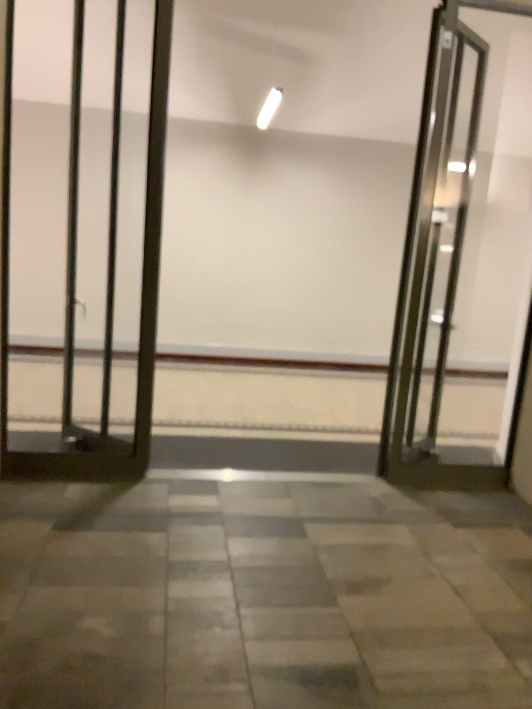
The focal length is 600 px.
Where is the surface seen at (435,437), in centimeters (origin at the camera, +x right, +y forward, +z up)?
(137, 482, -73)

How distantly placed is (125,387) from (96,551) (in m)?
1.51

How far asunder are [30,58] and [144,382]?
2.04 meters

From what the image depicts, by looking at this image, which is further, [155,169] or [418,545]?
[155,169]

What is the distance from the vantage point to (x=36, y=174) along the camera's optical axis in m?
3.61

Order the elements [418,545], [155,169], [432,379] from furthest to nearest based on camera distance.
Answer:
[432,379]
[155,169]
[418,545]

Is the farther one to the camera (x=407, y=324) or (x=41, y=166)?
(x=407, y=324)

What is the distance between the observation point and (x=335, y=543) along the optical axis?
3.23m

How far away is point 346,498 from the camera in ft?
12.5

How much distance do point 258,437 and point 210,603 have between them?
217cm

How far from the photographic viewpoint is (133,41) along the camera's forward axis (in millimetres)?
4363

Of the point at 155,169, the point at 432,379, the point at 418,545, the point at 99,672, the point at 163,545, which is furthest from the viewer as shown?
the point at 432,379

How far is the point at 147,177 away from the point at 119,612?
2398mm

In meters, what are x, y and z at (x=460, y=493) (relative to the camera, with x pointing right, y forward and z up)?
(1.32, 4.05, -0.99)

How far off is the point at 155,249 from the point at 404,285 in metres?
1.63

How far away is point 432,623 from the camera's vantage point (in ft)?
8.52

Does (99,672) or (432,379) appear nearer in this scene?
(99,672)

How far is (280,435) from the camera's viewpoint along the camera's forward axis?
15.8 ft

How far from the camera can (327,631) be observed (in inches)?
97.0

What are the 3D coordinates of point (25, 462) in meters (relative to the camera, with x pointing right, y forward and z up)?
(-1.50, 3.76, -0.73)

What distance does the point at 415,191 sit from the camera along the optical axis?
3814mm

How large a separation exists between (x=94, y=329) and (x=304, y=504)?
69.6 inches

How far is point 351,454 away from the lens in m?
4.56
